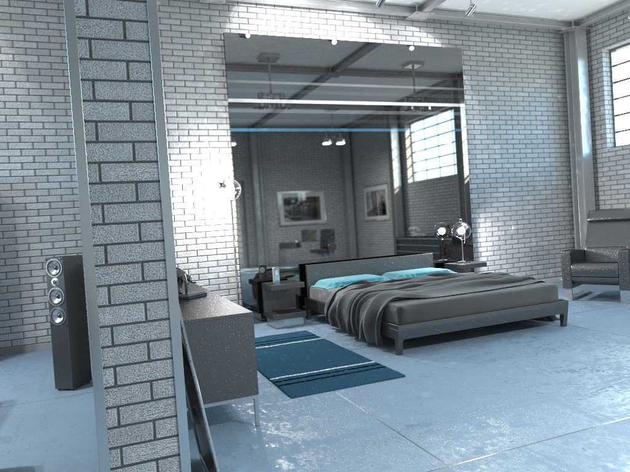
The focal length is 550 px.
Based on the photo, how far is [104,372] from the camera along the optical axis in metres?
1.91

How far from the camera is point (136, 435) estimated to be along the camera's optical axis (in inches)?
76.8

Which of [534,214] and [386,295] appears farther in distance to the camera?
[534,214]

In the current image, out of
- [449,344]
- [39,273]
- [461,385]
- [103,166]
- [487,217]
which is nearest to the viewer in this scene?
[103,166]

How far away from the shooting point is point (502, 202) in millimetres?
8165

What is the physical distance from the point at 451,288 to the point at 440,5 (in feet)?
13.8

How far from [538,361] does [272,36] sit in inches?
188

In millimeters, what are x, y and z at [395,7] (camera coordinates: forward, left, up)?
(7251, -1075, 3046)

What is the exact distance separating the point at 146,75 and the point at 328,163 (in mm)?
5060

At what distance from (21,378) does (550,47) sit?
8.40 m

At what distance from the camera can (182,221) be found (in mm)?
6428

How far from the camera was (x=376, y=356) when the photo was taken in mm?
4691

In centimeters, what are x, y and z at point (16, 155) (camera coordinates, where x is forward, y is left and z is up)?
(579, 316, 86)

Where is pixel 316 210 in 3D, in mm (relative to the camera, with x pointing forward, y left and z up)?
(6894, -19, 323)

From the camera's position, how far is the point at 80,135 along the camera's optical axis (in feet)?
6.16

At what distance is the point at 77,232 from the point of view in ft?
19.7

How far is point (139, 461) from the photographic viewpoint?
77.0 inches

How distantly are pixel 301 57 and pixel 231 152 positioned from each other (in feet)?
4.99

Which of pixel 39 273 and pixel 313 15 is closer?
pixel 39 273

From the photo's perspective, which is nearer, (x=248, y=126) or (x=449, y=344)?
(x=449, y=344)

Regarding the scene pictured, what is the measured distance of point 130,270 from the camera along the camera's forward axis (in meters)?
1.95

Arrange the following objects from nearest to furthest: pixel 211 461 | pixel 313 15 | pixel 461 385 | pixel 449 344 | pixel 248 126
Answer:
pixel 211 461, pixel 461 385, pixel 449 344, pixel 248 126, pixel 313 15

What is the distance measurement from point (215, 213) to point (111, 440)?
4783 mm
